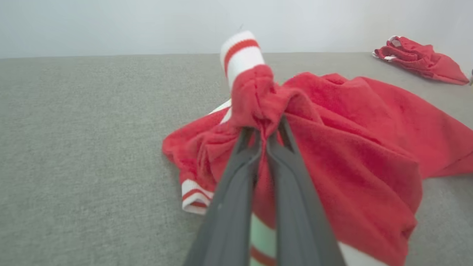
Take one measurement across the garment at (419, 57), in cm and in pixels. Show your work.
Physical span ≈ 18.7 cm
Edges: (386, 44), (465, 76)
Span in pixels = √((465 − 386)² + (76 − 44)²) = 85 px
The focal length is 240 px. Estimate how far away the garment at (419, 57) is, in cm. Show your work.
Depth = focal length × physical span / span in pixels = 240 × 18.7 / 85 = 52.8 cm
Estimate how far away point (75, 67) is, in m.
0.313
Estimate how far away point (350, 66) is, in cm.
47.5
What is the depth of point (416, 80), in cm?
47.8
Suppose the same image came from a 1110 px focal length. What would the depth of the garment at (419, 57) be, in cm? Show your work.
Depth = focal length × physical span / span in pixels = 1110 × 18.7 / 85 = 244.2 cm
